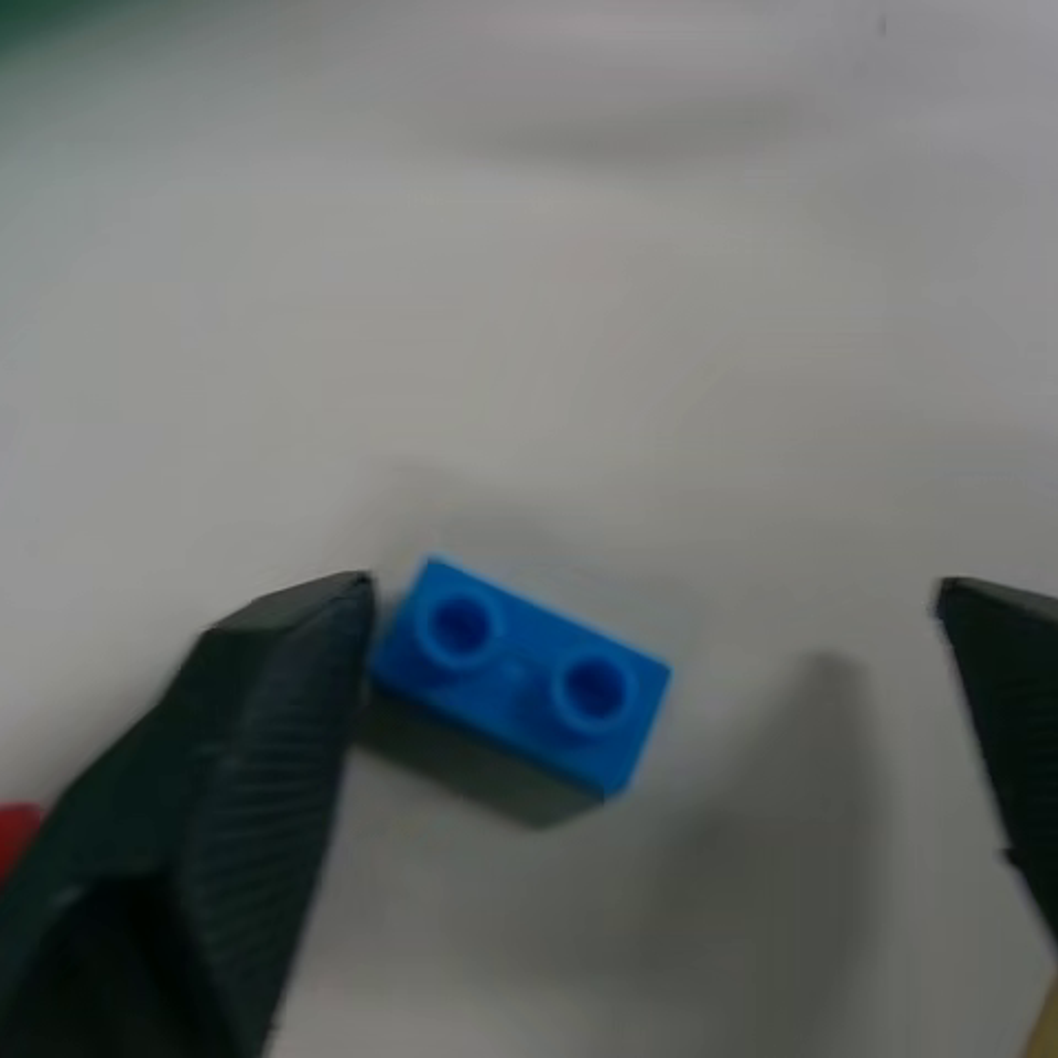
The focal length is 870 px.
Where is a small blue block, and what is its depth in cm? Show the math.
Pixel: (479, 655)
Opposite edges: (394, 615), (646, 737)
Size in pixels = √((646 - 394)² + (737 - 615)²) = 280 px
Physical size ≈ 3.1 cm
Depth = focal length × physical size / size in pixels = 870 × 3.1 / 280 = 9.6 cm
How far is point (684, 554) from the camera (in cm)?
11.2
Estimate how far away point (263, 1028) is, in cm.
7.0
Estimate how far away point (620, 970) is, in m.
0.094
